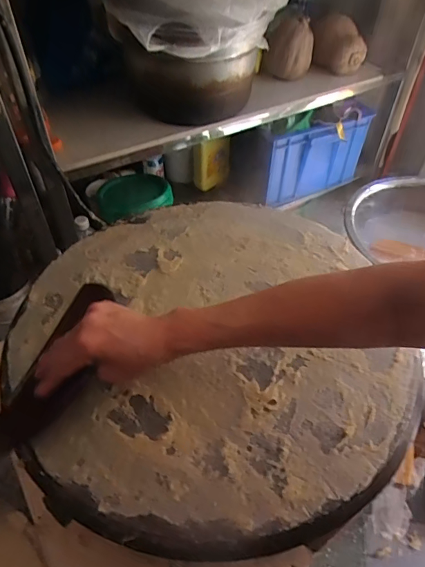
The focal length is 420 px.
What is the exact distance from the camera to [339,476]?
399 millimetres

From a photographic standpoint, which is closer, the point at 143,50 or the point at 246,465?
the point at 246,465

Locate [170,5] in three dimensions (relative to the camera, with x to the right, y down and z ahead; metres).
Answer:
(-0.069, -0.456, 0.691)

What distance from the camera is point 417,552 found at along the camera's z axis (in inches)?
28.66

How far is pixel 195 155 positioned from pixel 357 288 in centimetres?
94.8

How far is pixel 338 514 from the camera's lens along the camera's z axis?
38.4 cm

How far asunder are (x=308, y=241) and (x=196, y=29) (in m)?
0.427

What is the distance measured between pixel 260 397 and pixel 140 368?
133 mm

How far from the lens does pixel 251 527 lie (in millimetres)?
370

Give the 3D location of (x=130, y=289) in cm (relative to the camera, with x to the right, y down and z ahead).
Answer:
(-10.6, 0.8, 54.6)

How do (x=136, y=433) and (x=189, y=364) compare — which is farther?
(x=189, y=364)

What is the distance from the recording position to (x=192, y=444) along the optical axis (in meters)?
0.411

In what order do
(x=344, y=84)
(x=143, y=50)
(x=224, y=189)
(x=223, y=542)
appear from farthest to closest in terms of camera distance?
(x=224, y=189) → (x=344, y=84) → (x=143, y=50) → (x=223, y=542)

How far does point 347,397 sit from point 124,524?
0.834 ft

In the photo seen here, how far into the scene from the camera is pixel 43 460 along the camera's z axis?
411 millimetres

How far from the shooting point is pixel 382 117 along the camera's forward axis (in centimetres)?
128.5

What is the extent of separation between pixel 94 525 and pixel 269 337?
0.232 m

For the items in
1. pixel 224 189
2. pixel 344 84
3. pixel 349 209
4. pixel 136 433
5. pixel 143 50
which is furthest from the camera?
pixel 224 189

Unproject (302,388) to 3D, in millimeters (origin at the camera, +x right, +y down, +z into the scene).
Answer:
(98, 115, 454)

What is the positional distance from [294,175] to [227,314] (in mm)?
915

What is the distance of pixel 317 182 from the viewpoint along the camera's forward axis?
1.290m

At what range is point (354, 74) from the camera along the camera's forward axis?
3.727 feet

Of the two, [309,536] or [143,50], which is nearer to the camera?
[309,536]
